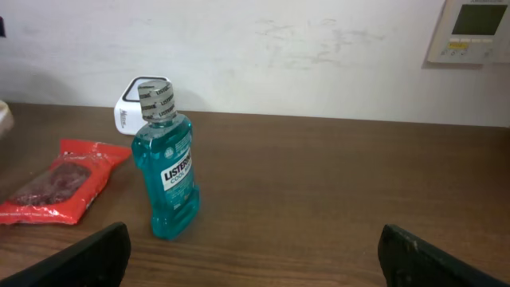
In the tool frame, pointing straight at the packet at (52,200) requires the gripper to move down.
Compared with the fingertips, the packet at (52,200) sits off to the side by 24.2 cm to the left.
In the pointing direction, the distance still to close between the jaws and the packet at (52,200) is 17.8 cm.
